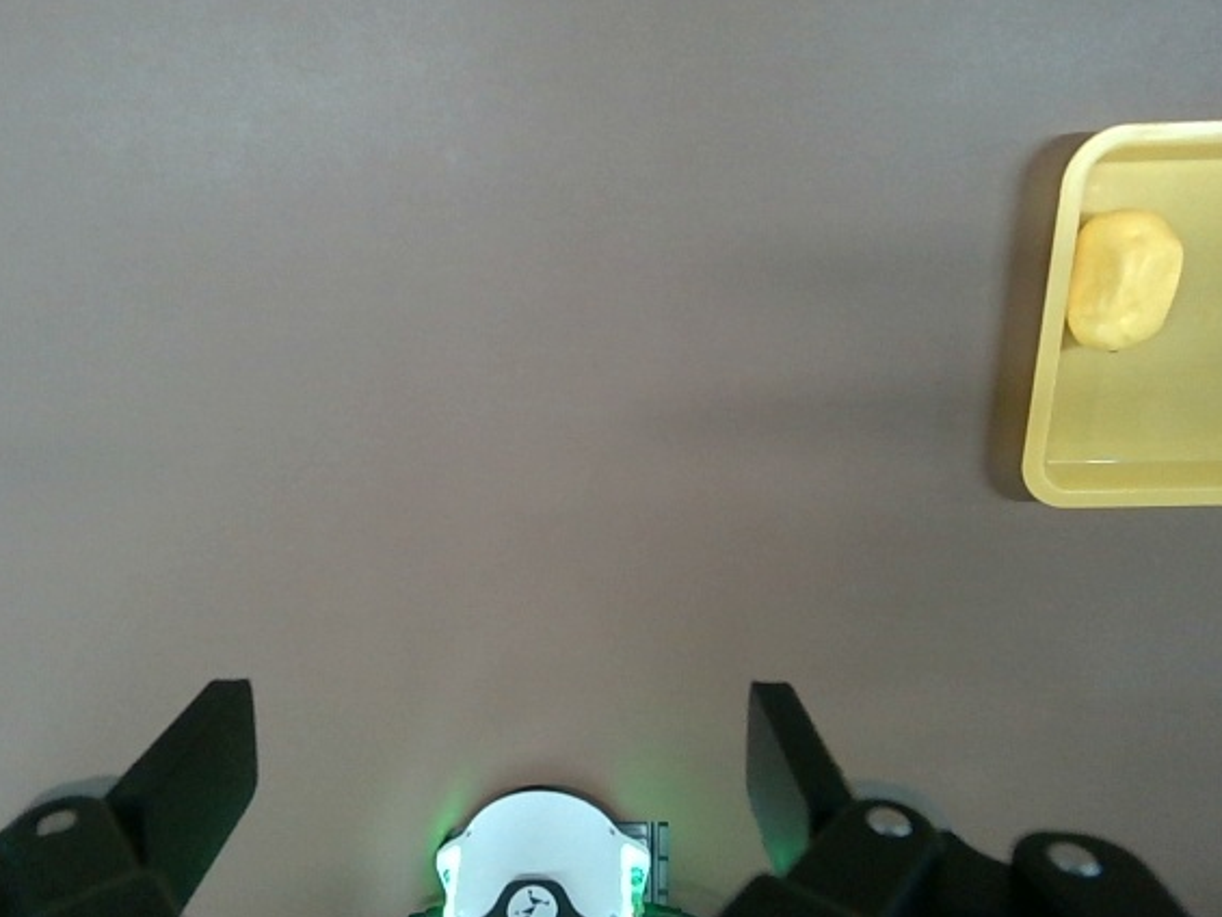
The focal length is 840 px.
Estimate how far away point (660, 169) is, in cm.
56.3
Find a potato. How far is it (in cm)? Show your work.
Position in the image: (1121, 280)
Edge pixels: (1114, 352), (1135, 210)
Span in pixels = sqrt((1135 - 1114)**2 + (352 - 210)**2) = 144 px
Real span ~ 9.2 cm
Distance from the camera = focal length * real span / span in pixels = 840 * 9.2 / 144 = 53.7 cm
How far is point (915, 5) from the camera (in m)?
0.53
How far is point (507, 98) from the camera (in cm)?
55.5
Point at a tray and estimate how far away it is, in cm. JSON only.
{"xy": [1047, 468], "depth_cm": 60.5}
